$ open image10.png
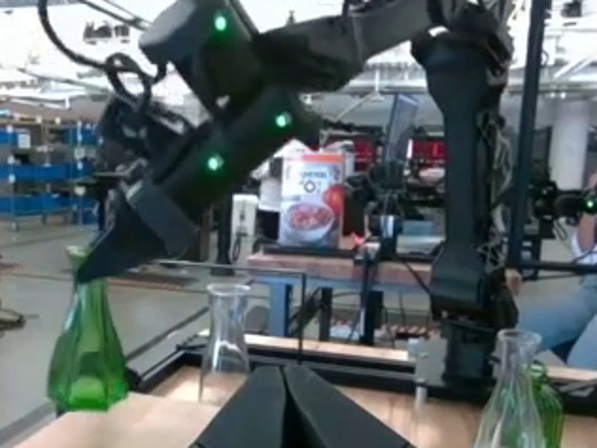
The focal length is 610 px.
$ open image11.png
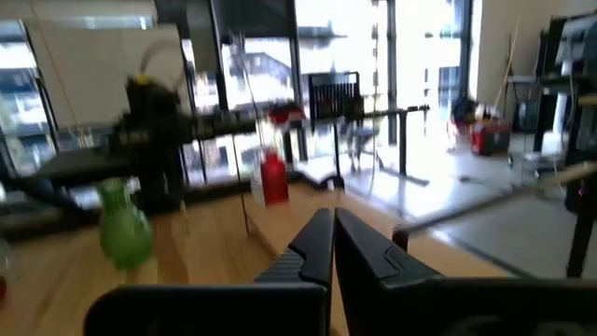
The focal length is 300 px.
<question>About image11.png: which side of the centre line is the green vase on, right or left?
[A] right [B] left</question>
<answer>[B] left</answer>
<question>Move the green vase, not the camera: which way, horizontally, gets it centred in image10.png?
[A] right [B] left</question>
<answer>[A] right</answer>
